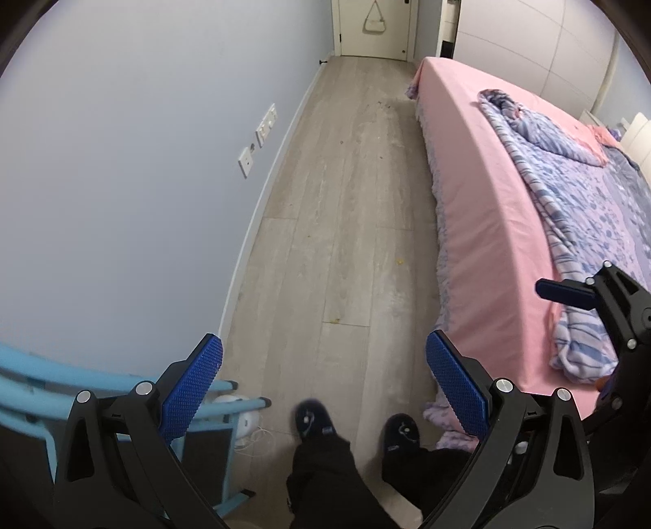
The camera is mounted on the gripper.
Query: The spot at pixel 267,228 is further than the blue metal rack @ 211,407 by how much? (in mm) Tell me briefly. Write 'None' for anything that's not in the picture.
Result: About 595 millimetres.
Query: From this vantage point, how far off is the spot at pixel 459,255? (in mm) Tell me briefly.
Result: Somewhere near 704 millimetres.
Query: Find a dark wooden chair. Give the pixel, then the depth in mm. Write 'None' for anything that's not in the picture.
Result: None
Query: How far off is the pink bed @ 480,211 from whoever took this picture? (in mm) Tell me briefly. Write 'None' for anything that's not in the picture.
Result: Somewhere near 572 millimetres.
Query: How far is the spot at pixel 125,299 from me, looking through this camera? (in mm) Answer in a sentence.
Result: Its depth is about 376 millimetres.
